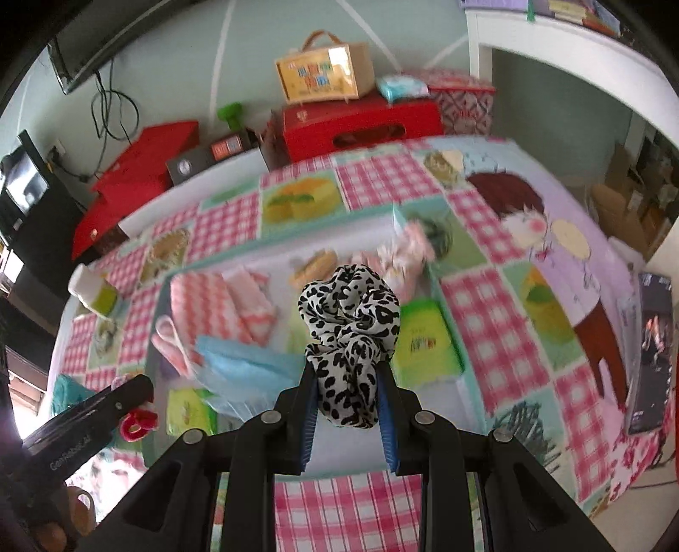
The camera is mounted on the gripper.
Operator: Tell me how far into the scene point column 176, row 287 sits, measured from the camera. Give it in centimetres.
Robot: 21.6
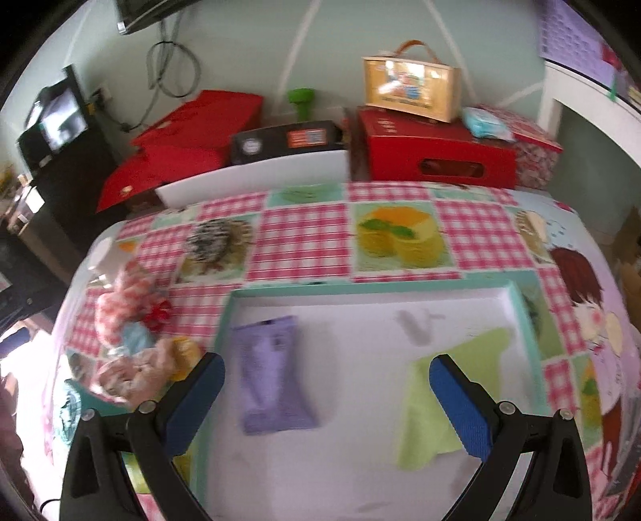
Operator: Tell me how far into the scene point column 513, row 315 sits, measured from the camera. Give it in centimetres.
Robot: 19.1
